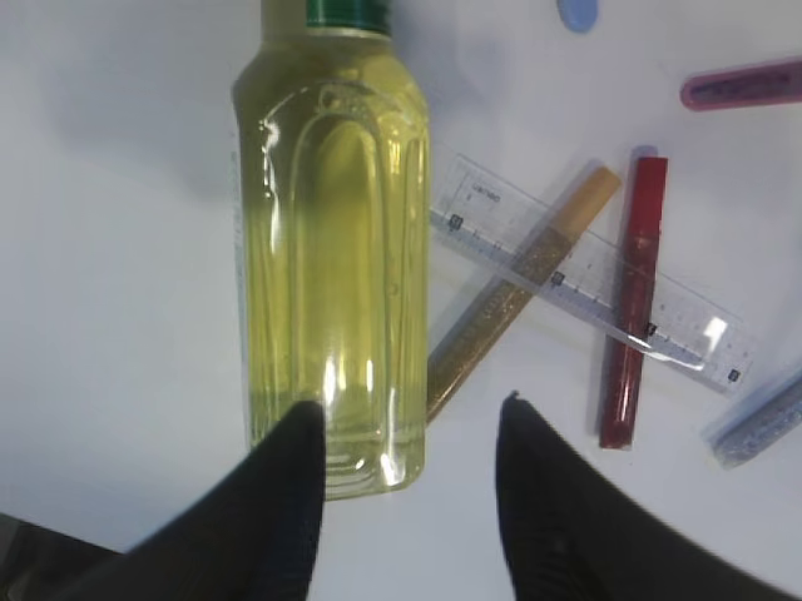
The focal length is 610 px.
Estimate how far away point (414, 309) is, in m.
0.20
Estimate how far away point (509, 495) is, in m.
0.11
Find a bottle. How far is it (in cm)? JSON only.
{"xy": [332, 113], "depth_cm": 17.6}
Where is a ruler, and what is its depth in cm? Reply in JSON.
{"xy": [485, 218], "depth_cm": 25.3}
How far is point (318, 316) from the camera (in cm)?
18.2
